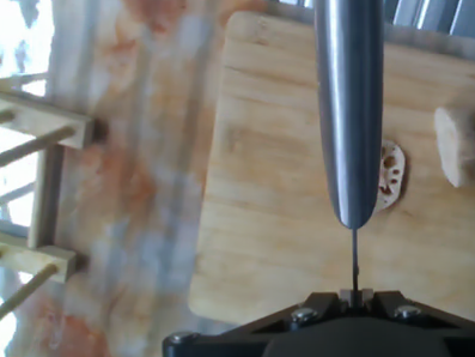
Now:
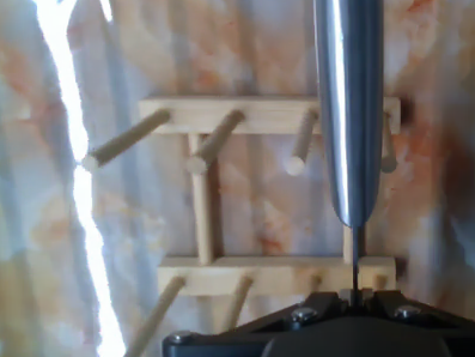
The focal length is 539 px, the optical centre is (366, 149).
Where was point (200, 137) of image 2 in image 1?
out of view
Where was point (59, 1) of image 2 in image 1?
out of view
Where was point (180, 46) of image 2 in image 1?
out of view
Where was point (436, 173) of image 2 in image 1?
[122, 190]
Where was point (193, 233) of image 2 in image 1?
out of view
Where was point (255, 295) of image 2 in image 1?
out of view
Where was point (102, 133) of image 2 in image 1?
out of view
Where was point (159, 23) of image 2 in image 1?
out of view
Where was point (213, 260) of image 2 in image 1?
out of view
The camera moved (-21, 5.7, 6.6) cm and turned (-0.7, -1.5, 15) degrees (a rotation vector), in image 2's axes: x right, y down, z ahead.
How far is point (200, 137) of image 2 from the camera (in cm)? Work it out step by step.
Match in image 1: out of view, so can't triangulate
Estimated depth: about 33.8 cm
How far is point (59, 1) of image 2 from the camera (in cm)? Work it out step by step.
Match in image 1: out of view, so can't triangulate
Estimated depth: about 31.8 cm
